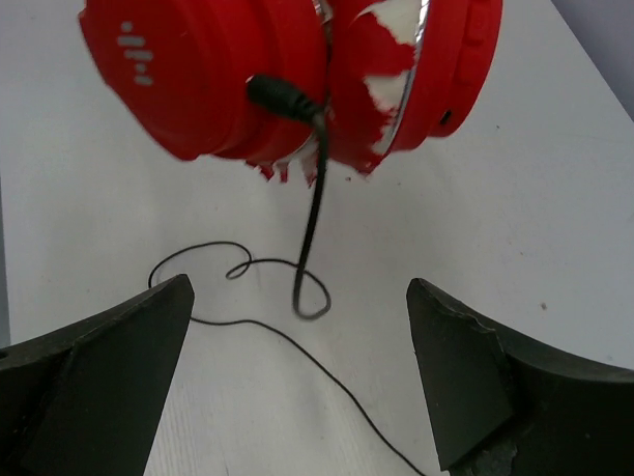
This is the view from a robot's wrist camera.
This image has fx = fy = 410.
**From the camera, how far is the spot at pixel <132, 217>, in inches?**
It's roughly 15.8 inches from the lens.

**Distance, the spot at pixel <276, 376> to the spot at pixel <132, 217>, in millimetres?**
Estimated: 210 millimetres.

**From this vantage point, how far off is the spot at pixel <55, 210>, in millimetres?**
399 millimetres or so.

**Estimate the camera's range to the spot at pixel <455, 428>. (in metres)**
Maybe 0.104 metres.

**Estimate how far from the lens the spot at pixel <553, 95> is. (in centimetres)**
I'd say 48.0 centimetres.

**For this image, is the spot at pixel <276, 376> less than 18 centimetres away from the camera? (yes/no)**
No.

